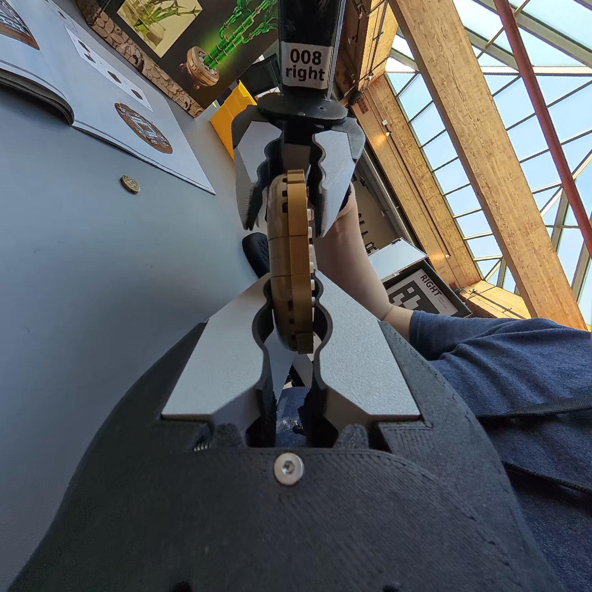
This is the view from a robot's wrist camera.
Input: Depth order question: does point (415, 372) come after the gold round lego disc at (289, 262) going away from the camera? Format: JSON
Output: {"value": false}
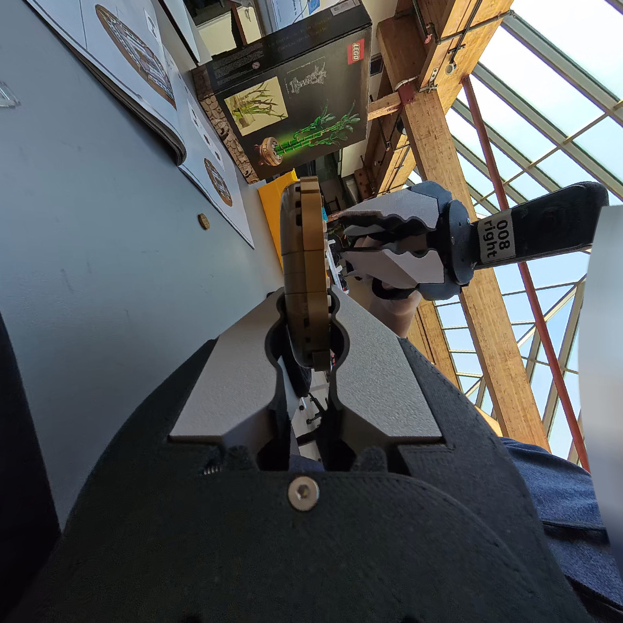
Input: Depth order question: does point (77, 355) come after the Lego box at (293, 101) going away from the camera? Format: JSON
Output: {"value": false}
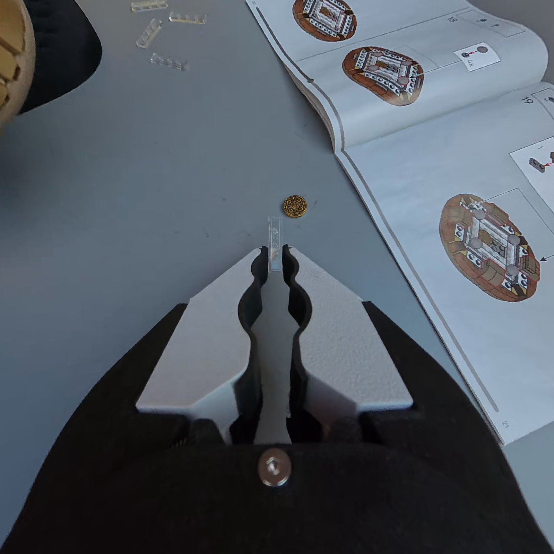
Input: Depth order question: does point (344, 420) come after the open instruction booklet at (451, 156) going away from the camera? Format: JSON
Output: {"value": false}
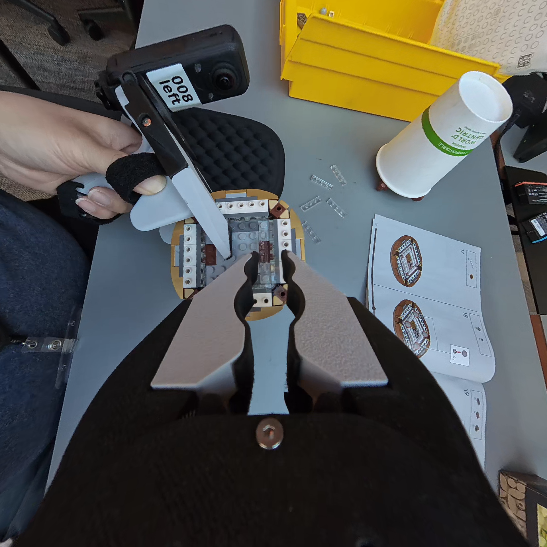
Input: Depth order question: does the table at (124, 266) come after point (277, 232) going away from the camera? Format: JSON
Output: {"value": true}
